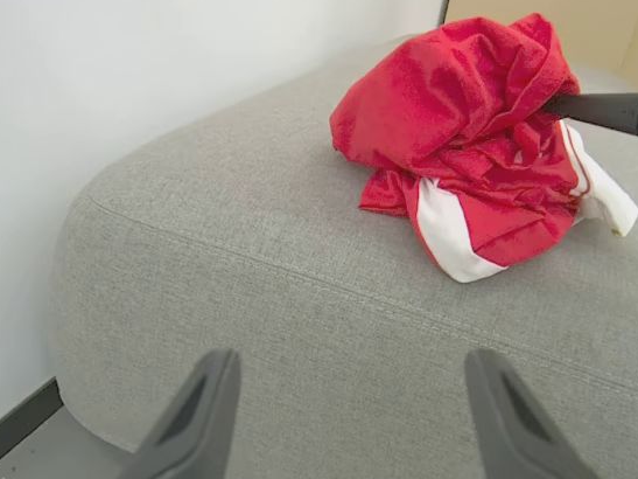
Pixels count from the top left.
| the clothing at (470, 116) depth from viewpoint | 37.0 cm |
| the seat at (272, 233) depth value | 41.6 cm |
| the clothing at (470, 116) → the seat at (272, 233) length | 15.8 cm |
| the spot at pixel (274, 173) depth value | 46.3 cm |
